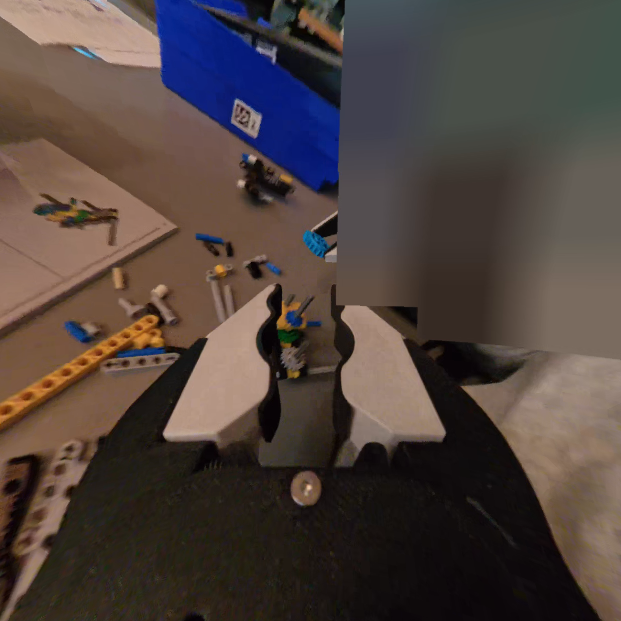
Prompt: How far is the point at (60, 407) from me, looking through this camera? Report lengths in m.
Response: 0.132m from the camera.

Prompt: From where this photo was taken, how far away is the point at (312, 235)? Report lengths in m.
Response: Roughly 0.167m from the viewpoint.

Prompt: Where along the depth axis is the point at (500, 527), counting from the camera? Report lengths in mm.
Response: 48mm, roughly.

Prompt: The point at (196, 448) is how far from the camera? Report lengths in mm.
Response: Looks like 60mm.

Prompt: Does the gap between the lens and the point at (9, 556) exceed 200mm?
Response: nope

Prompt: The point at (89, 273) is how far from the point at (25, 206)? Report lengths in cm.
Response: I get 6.8cm.

